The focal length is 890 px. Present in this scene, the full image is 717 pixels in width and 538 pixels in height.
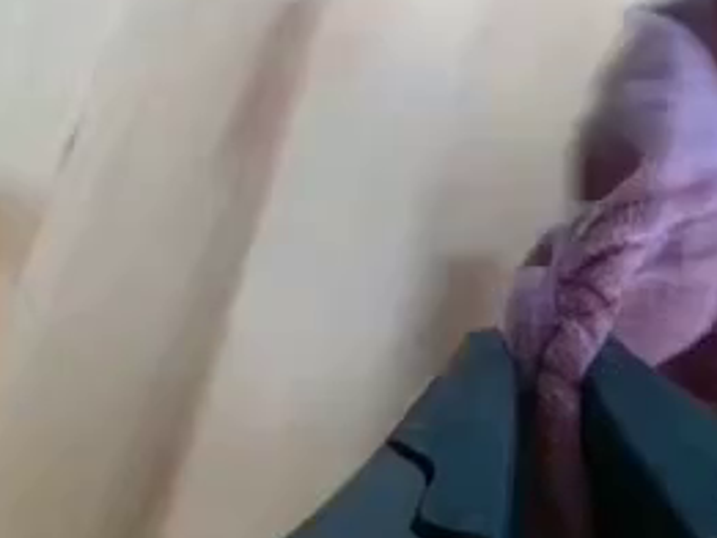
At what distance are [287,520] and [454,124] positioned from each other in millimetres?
100

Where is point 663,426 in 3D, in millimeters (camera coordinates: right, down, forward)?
(27, 14, 77)

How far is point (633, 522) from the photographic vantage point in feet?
0.24

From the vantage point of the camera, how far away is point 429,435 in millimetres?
77

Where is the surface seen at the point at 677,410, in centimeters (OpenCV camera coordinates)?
(2.9, 1.3, 8.0)

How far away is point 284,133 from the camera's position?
8.35 inches

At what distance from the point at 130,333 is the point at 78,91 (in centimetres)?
5.6

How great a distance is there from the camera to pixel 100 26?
0.21 metres

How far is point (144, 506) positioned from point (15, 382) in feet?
0.12

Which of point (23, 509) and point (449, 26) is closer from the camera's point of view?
point (23, 509)

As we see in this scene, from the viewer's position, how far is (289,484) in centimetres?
19.6

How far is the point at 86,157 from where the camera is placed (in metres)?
0.20

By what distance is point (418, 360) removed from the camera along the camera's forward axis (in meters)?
0.20

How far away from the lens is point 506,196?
0.22m

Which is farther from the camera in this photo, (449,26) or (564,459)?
(449,26)

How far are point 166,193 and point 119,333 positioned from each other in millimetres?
32

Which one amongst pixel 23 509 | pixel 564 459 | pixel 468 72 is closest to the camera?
pixel 564 459

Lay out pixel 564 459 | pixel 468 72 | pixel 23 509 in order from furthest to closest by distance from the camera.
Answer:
pixel 468 72
pixel 23 509
pixel 564 459

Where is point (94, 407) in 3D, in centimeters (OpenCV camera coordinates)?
(-5.4, 2.8, 19.3)

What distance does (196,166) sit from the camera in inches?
8.15

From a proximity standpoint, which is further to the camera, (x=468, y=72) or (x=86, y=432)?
(x=468, y=72)

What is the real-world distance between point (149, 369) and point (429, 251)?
6.7cm

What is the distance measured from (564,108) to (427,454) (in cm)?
16.9
